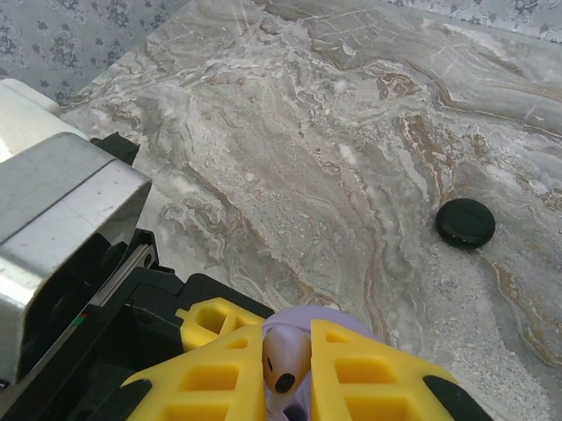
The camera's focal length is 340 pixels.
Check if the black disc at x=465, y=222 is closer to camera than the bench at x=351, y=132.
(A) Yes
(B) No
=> A
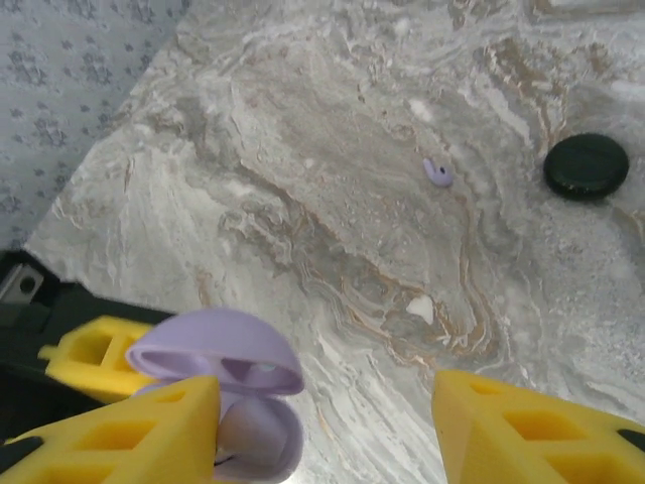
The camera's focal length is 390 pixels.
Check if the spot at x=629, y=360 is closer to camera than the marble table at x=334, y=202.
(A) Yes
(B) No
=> A
